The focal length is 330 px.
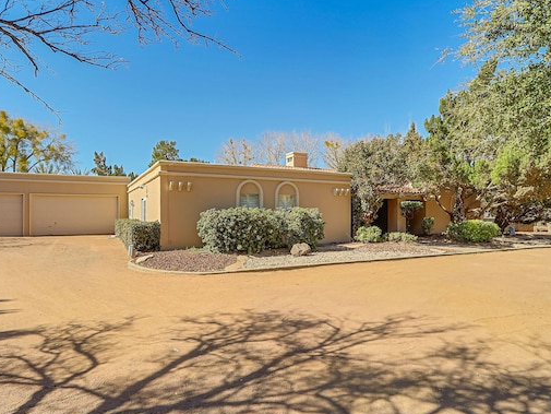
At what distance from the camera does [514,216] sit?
2045 cm

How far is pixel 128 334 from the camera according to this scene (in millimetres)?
4265

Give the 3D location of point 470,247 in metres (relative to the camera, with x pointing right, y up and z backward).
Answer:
(8.59, -1.80, -15.39)

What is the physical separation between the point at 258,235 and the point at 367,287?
472 cm

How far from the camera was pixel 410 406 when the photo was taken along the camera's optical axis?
9.31 feet

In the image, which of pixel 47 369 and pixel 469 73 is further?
pixel 469 73

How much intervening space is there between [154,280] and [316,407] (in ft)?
19.6

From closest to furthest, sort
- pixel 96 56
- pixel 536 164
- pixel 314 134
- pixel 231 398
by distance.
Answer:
pixel 231 398 → pixel 96 56 → pixel 536 164 → pixel 314 134

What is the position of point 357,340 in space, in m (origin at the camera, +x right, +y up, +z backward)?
(1.03, -1.72, -4.32)

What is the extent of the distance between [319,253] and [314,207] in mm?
3558

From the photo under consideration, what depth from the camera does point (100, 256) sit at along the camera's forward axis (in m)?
11.0

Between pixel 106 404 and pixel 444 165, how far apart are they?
1705 centimetres

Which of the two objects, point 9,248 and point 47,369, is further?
point 9,248

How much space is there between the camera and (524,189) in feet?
51.4

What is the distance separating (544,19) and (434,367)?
6723mm

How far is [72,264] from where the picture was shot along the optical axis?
9381 mm

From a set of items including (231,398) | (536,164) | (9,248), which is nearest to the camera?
(231,398)

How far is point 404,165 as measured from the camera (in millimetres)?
16397

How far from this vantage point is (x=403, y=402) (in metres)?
2.90

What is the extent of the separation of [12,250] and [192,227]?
7027mm

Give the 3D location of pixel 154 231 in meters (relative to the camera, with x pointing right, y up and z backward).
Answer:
(-4.40, -0.87, -11.44)

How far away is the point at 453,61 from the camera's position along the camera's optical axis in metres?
7.94

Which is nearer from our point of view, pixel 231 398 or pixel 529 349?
pixel 231 398
